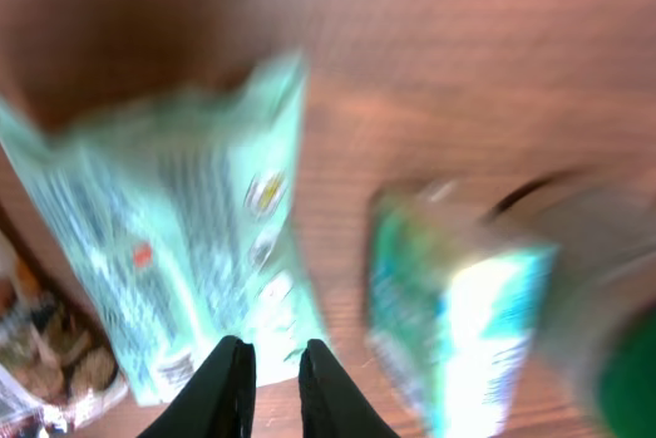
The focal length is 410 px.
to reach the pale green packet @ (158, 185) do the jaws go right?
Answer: Nope.
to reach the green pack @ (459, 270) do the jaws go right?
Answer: Yep.
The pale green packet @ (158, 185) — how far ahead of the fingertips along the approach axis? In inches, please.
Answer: Looks like 1.1 inches.
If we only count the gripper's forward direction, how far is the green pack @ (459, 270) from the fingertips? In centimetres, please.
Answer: The green pack @ (459, 270) is 1.8 centimetres ahead.
